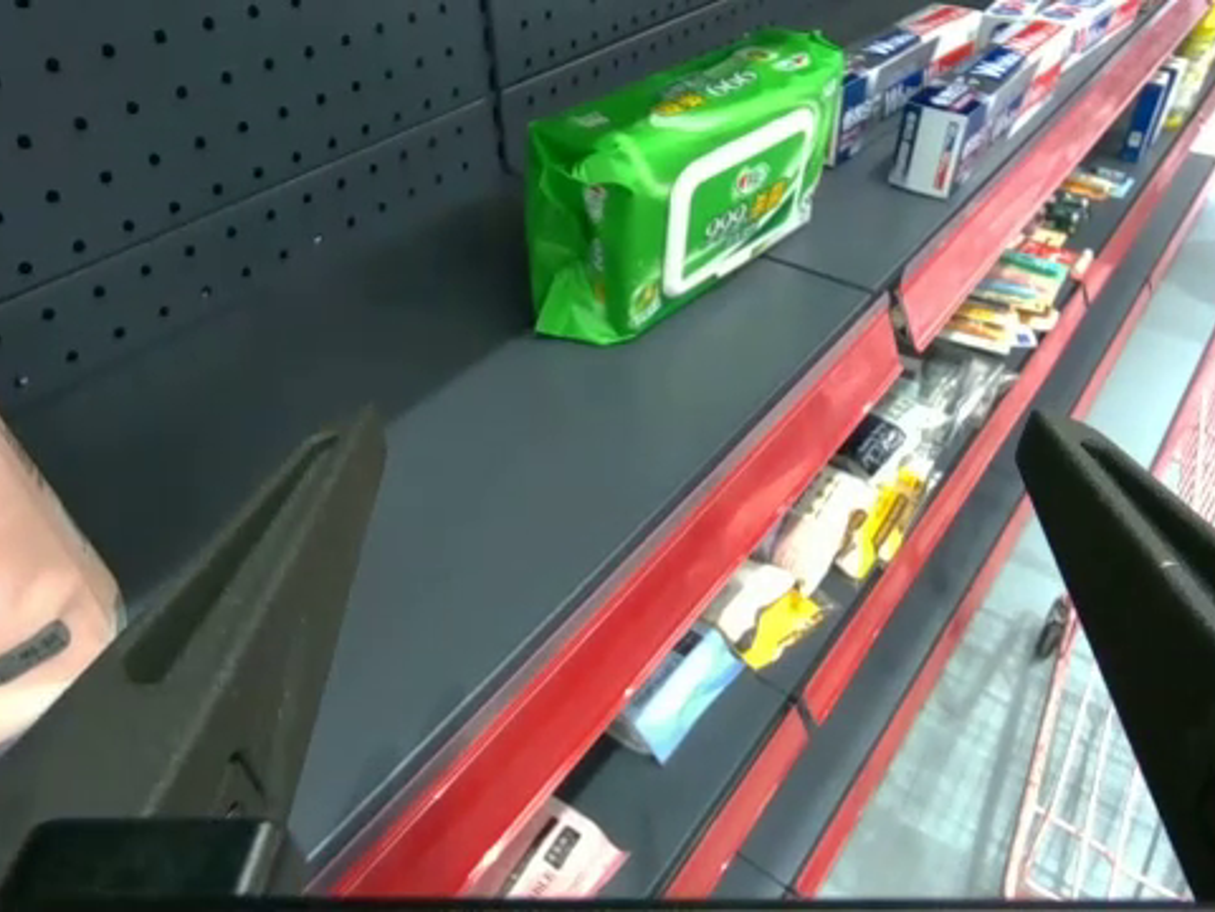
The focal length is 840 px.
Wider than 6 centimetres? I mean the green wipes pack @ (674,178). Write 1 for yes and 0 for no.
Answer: 1
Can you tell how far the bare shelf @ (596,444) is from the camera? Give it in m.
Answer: 0.383 metres.
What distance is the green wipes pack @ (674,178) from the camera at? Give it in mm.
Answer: 389 millimetres.
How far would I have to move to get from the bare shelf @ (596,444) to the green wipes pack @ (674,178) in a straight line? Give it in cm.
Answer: 12.9 centimetres.
